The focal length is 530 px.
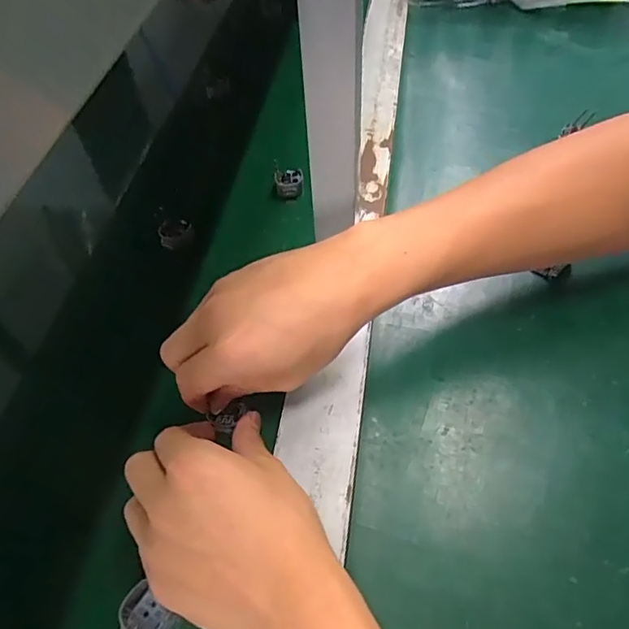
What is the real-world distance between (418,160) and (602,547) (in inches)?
13.35

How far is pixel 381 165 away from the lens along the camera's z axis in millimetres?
471

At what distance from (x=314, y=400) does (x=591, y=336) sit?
0.622 ft

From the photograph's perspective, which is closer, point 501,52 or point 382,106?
point 382,106

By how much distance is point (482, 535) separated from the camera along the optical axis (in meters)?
0.284

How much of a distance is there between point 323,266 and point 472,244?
0.081 meters

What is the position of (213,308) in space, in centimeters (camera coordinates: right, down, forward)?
(-5.3, -0.3, 27.5)

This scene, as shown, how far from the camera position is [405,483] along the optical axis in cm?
30.3

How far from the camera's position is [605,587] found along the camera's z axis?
0.264 meters

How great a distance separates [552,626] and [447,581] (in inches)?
2.03

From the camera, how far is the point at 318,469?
30.8cm

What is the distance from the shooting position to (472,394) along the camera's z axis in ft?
1.091

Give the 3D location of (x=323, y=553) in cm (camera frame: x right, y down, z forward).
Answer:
(0.4, 10.7, 23.6)

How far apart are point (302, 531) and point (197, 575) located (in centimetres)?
5.1

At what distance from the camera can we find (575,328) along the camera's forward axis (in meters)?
0.356

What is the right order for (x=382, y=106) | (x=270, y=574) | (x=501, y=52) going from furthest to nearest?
(x=501, y=52) > (x=382, y=106) > (x=270, y=574)

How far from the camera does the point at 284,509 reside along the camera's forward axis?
0.807 feet

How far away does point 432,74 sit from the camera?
57.8cm

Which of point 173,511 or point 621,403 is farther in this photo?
point 621,403

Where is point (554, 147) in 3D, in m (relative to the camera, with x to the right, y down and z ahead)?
(0.141, -0.098, 0.309)

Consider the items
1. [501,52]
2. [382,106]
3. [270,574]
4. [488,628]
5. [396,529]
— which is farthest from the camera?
[501,52]

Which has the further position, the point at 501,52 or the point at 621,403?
the point at 501,52

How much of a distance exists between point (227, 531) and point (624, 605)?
0.198 metres
